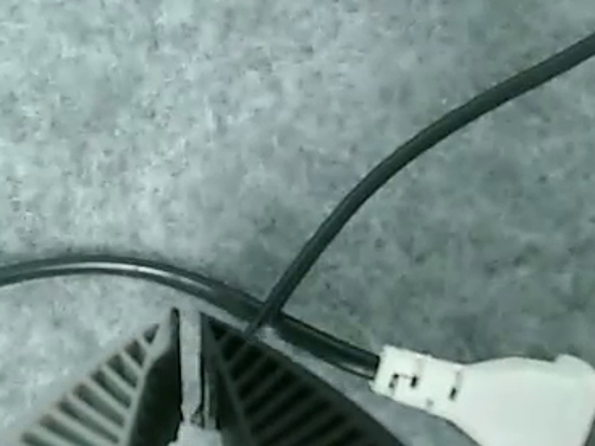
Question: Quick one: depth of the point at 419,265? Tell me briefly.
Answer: Roughly 13.1cm.

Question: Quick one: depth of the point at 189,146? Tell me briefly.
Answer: Roughly 12.9cm.

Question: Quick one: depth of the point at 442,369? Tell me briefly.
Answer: Roughly 11.8cm.

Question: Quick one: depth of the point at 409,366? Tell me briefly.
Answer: Roughly 11.6cm.

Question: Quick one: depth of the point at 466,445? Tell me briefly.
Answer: Roughly 13.3cm.

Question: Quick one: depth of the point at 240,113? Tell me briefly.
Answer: Roughly 12.9cm.

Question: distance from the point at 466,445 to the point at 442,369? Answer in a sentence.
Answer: It comes to 2.3cm.

